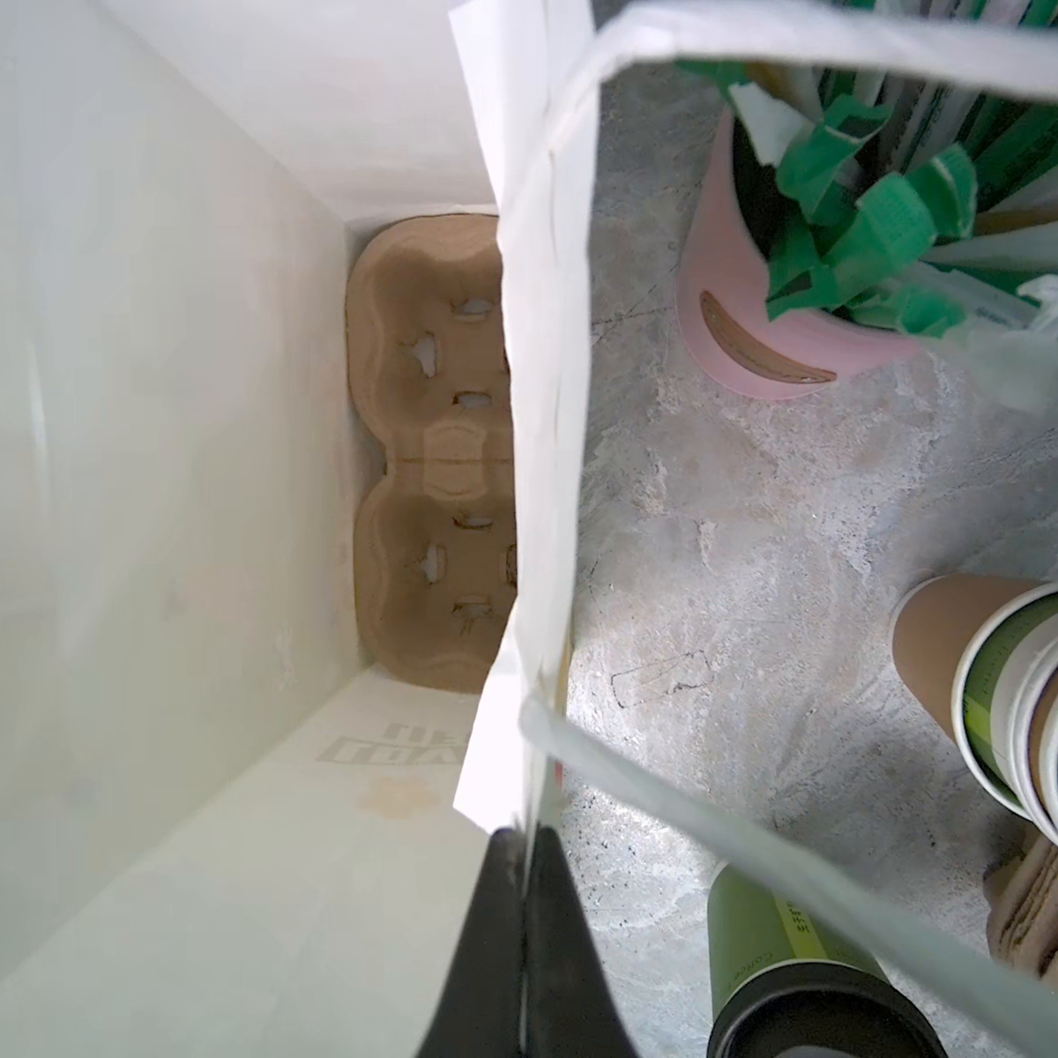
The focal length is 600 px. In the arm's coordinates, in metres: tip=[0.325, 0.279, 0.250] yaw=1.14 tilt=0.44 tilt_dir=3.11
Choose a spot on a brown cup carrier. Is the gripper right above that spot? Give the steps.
Brown cup carrier: at (429, 448)
Spot straight below the gripper: (592, 588)
Gap right in the picture ≈ -0.079 m
Gap up in the picture ≈ 0.071 m
Picture right, in the arm's axes = (cos(yaw), sin(yaw)) = (cos(1.14), sin(1.14)) = (0.418, 0.909)
Picture up, in the arm's axes = (-sin(yaw), cos(yaw)) = (-0.909, 0.418)
Move = gap right * picture right + gap up * picture up = -0.079 * (0.418, 0.909) + 0.071 * (-0.909, 0.418) = (-0.098, -0.042) m
New position = tip + move = (0.325, 0.279) + (-0.098, -0.042) = (0.227, 0.237) m
Distance to move = sqrt((-0.098)^2 + (-0.042)^2) = 0.107 m
Lined up (within 0.02 m)? 0.107 >= 0.02, so no
